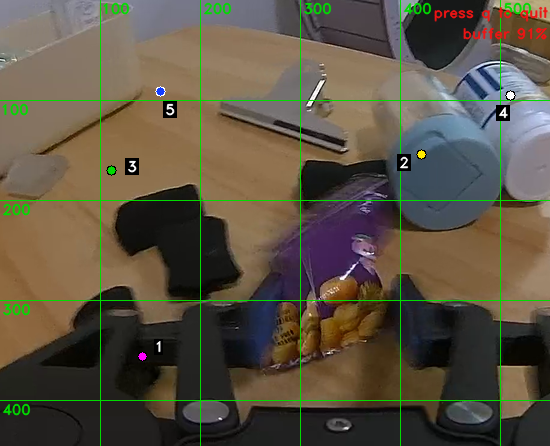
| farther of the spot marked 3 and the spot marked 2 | the spot marked 3 |
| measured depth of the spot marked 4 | 0.193 metres |
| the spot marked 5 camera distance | 0.341 metres |
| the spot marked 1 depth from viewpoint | 0.095 metres |
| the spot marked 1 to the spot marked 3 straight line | 0.189 metres |
